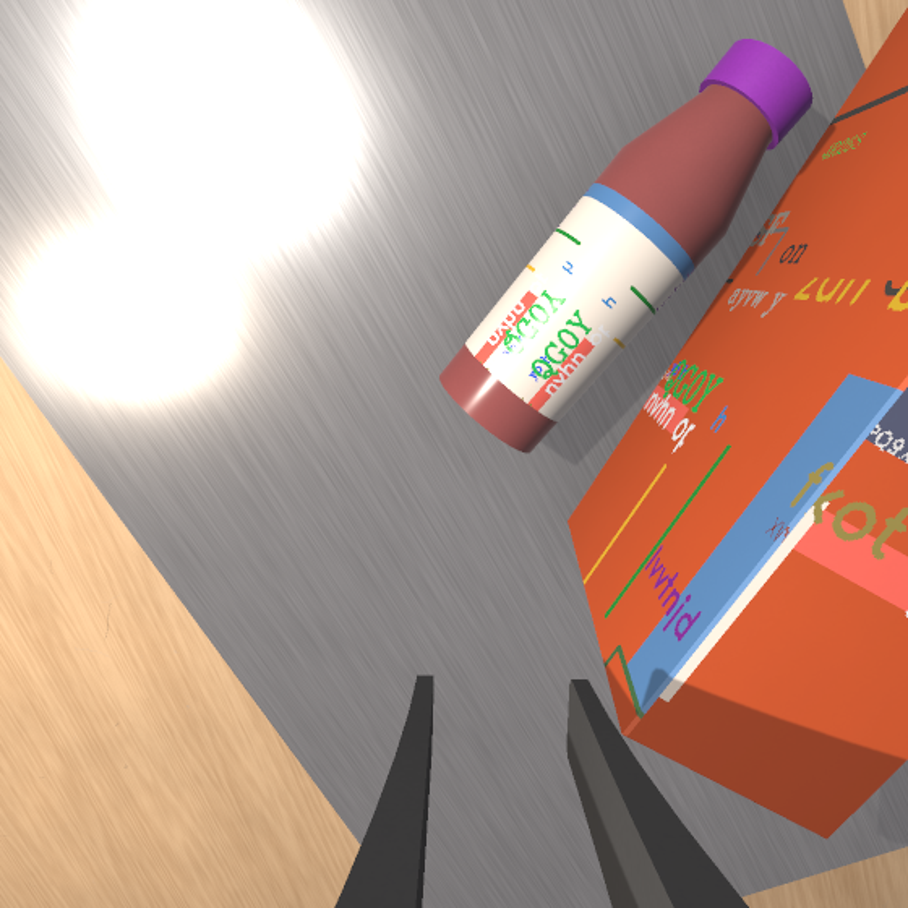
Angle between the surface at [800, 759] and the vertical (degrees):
90 deg
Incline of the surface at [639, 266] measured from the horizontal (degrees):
11 deg
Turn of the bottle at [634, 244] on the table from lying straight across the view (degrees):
51 deg
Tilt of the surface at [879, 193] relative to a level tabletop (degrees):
90 deg
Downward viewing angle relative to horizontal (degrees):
72 deg
